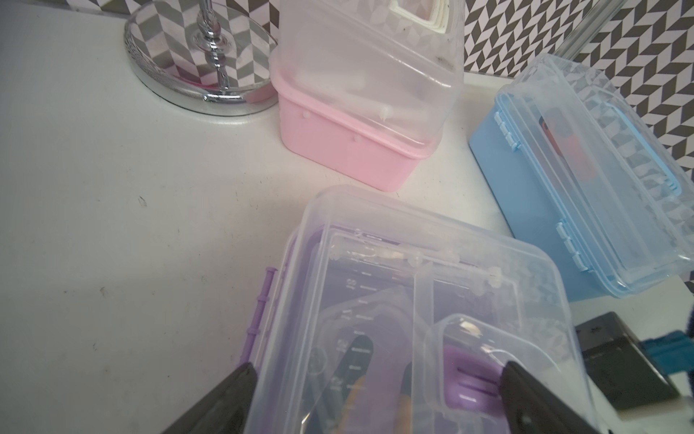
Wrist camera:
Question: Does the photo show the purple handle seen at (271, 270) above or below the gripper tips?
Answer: Above.

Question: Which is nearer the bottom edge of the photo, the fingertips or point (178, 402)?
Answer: Point (178, 402).

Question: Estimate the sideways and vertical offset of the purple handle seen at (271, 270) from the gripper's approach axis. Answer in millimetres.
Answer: 75mm left / 33mm down.

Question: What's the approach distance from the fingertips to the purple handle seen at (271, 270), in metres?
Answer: 0.103m.

